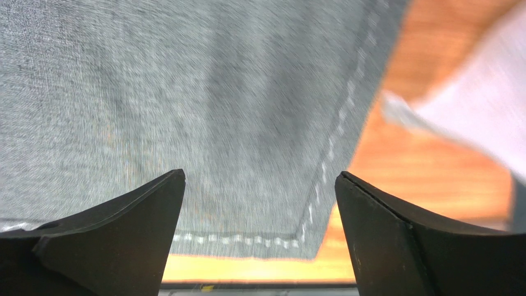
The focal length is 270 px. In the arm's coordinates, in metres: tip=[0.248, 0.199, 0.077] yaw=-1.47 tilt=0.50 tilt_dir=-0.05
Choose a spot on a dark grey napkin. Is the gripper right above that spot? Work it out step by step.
Dark grey napkin: pixel (218, 89)
Going straight down, the gripper lands at: (252, 138)
Offset right in the image ≈ -0.024 m
Offset up in the image ≈ 0.039 m
Image right, in the arm's axes = (cos(yaw), sin(yaw)) = (cos(-1.47), sin(-1.47)) = (0.101, -0.995)
Image up, in the arm's axes = (-sin(yaw), cos(yaw)) = (0.995, 0.101)
Move = offset right × image right + offset up × image up = -0.024 × (0.101, -0.995) + 0.039 × (0.995, 0.101) = (0.036, 0.028) m
Goal = tip + move = (0.248, 0.199) + (0.036, 0.028) = (0.284, 0.227) m
Length of the move = √(0.036² + 0.028²) = 0.046 m
Lined up (within 0.02 m)? 0.046 ≥ 0.02, so no
